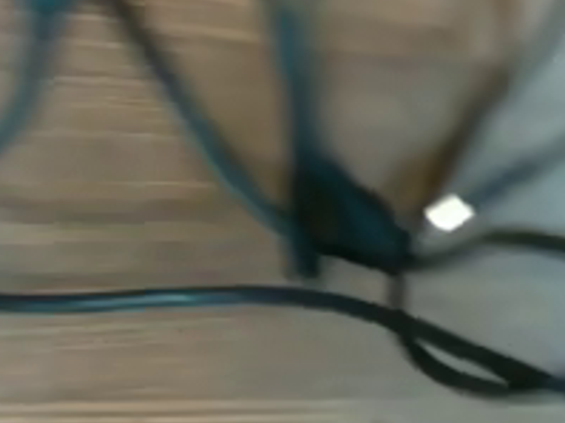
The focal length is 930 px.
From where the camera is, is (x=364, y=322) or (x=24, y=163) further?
(x=364, y=322)

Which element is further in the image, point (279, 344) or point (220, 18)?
point (279, 344)

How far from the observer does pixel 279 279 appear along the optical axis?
1.047 ft

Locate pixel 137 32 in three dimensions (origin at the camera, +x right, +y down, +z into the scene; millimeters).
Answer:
(-41, -52, 289)

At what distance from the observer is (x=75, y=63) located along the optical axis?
28.6cm

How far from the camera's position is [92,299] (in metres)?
0.30

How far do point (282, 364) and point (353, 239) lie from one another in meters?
0.05

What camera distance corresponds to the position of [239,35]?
0.974 ft

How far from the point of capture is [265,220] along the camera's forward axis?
0.31m

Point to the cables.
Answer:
[447, 285]

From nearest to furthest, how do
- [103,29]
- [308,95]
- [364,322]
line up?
[103,29], [308,95], [364,322]

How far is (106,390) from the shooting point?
12.24 inches

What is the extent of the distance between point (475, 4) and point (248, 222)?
0.350 ft

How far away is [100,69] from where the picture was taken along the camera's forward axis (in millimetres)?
288

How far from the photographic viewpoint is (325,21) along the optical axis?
0.30 metres

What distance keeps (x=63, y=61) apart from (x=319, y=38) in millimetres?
78

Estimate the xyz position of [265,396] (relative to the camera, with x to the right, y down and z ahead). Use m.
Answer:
(-0.006, 0.066, 0.328)

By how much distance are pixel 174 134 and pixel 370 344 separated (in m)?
0.10
